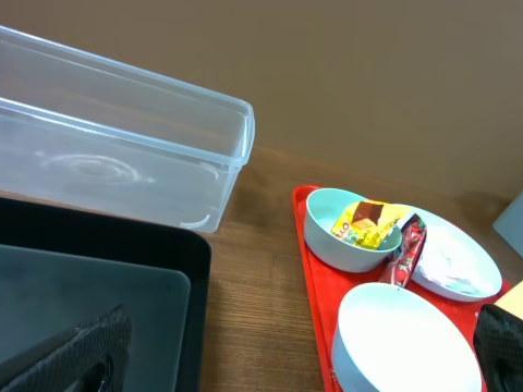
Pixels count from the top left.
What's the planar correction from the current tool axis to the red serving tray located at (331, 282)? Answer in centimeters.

right by 2.7 centimeters and down by 17.6 centimeters

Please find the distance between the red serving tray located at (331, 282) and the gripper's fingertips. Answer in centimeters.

about 29.0 centimeters

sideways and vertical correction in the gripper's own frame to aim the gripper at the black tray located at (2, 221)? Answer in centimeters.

left by 23.8 centimeters and down by 6.6 centimeters

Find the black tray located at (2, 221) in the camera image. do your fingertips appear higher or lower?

lower

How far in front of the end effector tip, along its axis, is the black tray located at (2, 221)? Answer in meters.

about 0.166 meters

